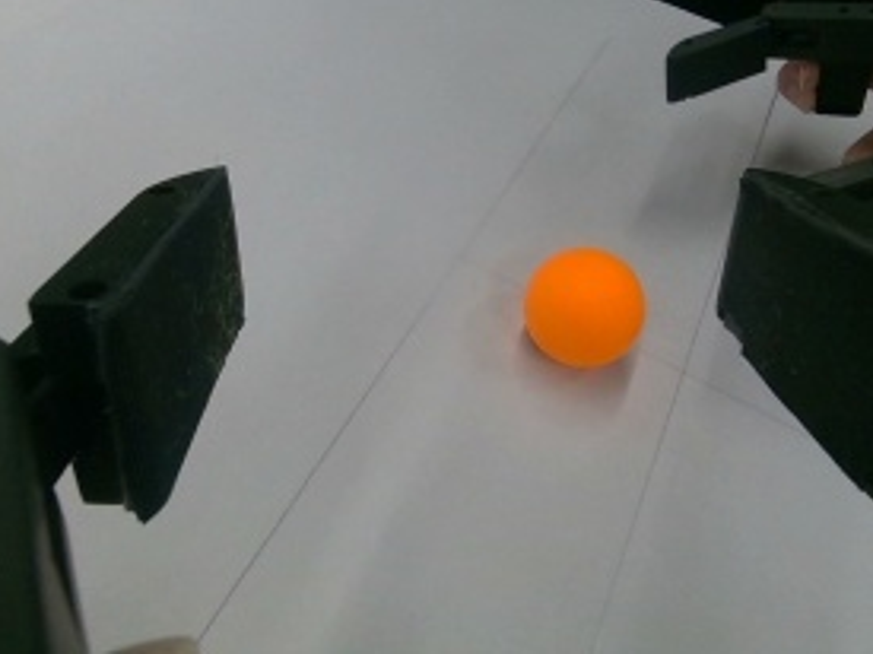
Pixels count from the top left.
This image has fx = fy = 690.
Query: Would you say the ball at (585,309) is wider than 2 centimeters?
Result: Yep.
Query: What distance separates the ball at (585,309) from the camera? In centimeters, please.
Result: The camera is 21.7 centimeters from the ball at (585,309).
